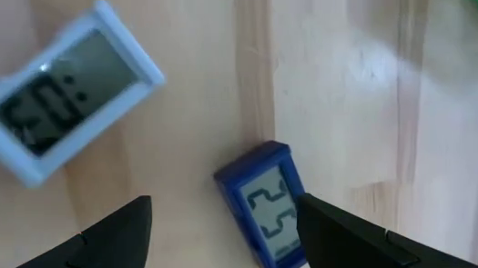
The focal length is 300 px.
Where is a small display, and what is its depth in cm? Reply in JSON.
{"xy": [86, 77], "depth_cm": 11.9}
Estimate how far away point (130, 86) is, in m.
0.12
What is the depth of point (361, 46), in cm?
17.9
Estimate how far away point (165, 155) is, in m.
0.15
